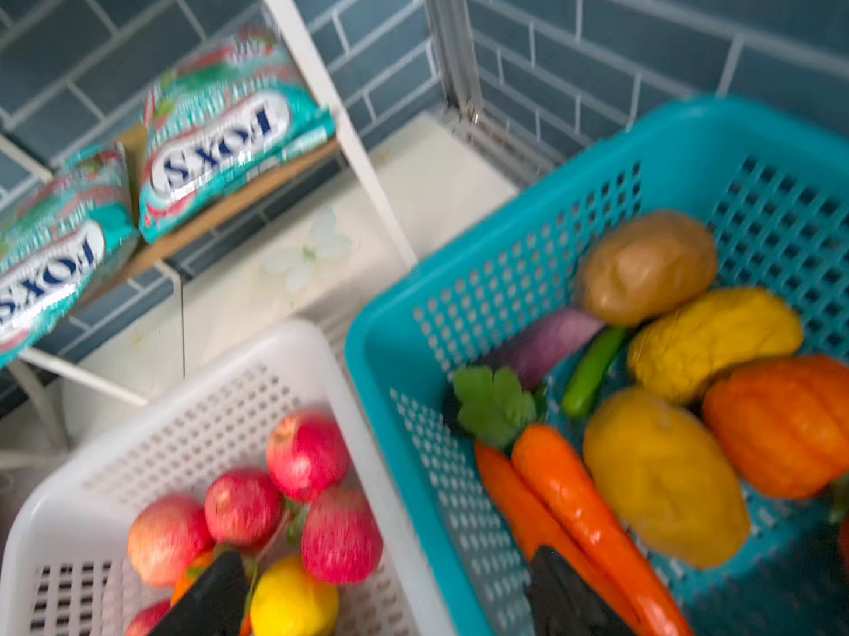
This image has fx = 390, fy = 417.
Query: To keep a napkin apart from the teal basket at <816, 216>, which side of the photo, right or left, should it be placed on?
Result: left
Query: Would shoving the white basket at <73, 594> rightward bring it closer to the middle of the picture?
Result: yes
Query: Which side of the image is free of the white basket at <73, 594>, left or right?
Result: right
